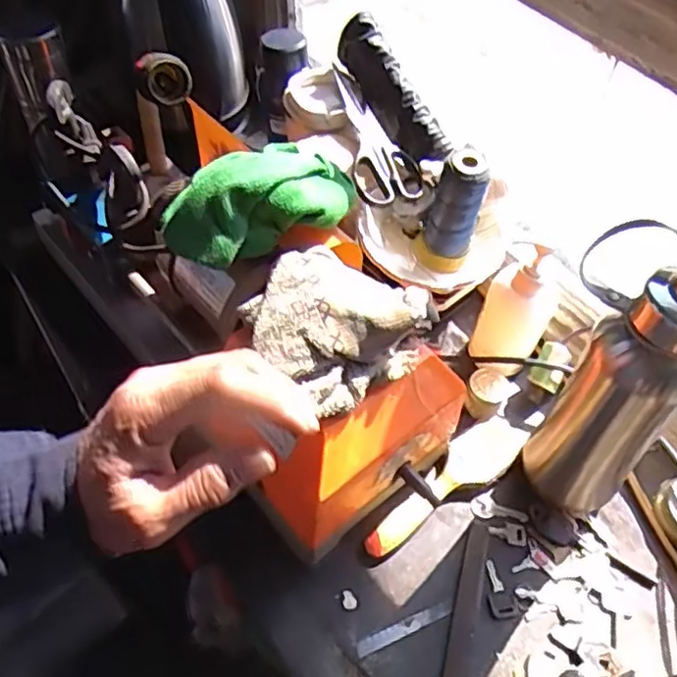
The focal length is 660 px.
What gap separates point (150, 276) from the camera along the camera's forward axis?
589mm

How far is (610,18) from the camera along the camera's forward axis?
43.5 cm

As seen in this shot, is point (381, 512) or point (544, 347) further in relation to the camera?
point (544, 347)

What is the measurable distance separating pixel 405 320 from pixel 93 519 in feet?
0.713

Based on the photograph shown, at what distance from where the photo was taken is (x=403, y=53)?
26.73 inches

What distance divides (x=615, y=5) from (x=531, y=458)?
0.354 meters

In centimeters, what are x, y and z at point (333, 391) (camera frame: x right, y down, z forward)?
(-0.3, 3.4, 42.2)

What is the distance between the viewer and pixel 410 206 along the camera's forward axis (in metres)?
0.640

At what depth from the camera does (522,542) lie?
0.557 metres

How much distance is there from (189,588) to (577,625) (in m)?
0.844

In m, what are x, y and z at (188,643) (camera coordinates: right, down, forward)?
(-0.261, 0.531, 1.151)

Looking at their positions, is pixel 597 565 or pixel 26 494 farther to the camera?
pixel 597 565

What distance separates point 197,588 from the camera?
118.7cm

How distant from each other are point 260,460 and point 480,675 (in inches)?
12.47

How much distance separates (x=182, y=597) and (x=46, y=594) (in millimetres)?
322

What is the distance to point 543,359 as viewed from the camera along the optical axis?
62.3 centimetres

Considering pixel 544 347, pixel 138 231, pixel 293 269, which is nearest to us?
pixel 293 269

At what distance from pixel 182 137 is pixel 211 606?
0.808 metres

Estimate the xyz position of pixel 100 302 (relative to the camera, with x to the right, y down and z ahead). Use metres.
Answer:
(-0.217, -0.033, 0.602)

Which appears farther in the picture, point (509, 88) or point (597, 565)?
point (509, 88)

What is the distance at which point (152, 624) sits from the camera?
1118 millimetres

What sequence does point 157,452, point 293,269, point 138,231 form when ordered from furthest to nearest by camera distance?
1. point 138,231
2. point 293,269
3. point 157,452

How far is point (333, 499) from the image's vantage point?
45.6 cm
